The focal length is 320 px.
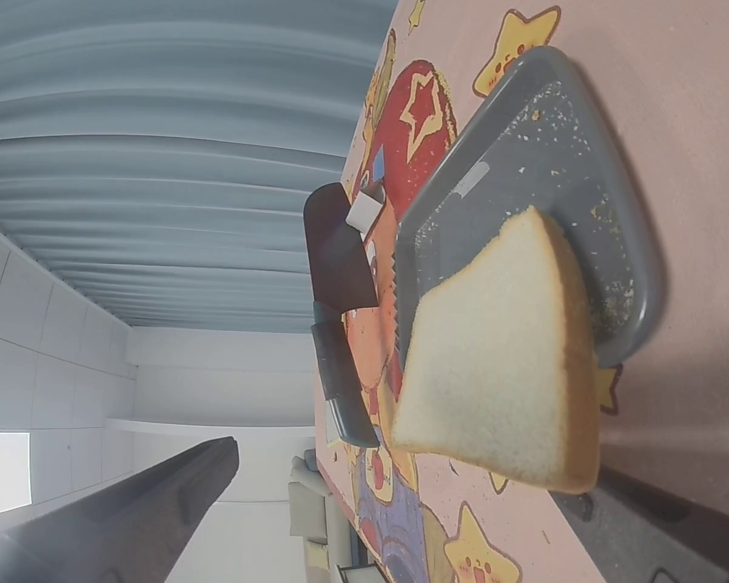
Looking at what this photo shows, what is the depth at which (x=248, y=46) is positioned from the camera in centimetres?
72.5

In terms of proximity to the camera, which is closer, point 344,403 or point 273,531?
point 344,403

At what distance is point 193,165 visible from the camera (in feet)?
3.705

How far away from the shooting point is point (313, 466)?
3147 millimetres

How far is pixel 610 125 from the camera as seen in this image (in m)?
0.068

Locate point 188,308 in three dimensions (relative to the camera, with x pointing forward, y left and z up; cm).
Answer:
(279.4, 166.8, -16.2)

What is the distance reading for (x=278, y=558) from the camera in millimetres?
3028

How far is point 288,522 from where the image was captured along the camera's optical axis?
10.465 ft

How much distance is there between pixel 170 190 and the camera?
124.9 cm

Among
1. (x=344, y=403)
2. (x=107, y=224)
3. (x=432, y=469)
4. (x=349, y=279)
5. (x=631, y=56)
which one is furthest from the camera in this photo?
(x=107, y=224)

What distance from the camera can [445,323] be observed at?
0.123m

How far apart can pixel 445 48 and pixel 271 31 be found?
2.634 feet

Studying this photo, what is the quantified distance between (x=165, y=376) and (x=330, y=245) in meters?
3.997

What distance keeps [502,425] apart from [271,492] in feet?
13.445

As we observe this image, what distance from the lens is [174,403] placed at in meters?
3.303

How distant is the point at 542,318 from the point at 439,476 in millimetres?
132

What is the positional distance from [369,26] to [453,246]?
866 millimetres

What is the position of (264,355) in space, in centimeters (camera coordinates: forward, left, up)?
(368.5, 120.5, -76.6)

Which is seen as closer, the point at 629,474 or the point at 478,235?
the point at 629,474

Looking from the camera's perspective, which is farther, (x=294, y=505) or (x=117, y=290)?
(x=294, y=505)

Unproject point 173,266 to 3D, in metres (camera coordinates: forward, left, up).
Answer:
(1.946, 1.281, 0.168)

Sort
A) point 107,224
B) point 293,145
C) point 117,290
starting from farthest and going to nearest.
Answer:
point 117,290, point 107,224, point 293,145

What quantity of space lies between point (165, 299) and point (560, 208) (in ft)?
9.992
